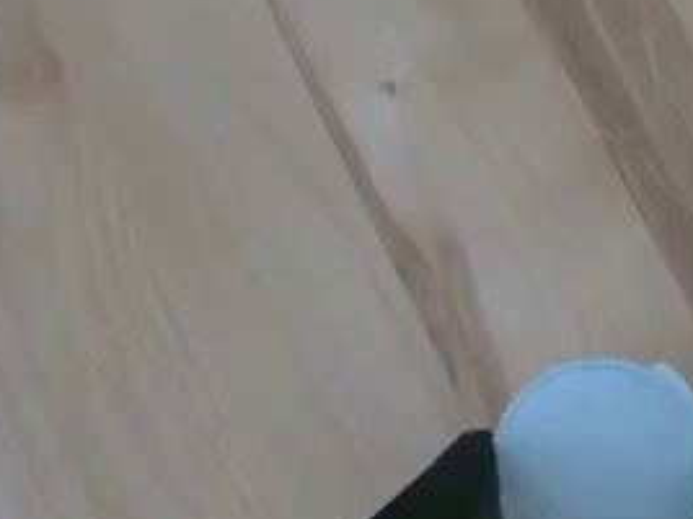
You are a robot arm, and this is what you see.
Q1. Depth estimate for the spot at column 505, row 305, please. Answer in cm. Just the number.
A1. 15.8

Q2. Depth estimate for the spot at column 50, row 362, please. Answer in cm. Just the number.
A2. 19.1

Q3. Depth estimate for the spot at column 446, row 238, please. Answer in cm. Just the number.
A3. 16.4

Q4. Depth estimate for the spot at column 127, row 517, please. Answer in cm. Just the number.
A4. 18.0

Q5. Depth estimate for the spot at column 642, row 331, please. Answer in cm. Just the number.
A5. 14.8

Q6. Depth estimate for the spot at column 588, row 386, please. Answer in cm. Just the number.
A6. 9.7

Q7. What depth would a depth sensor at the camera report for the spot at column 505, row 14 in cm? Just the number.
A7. 16.6

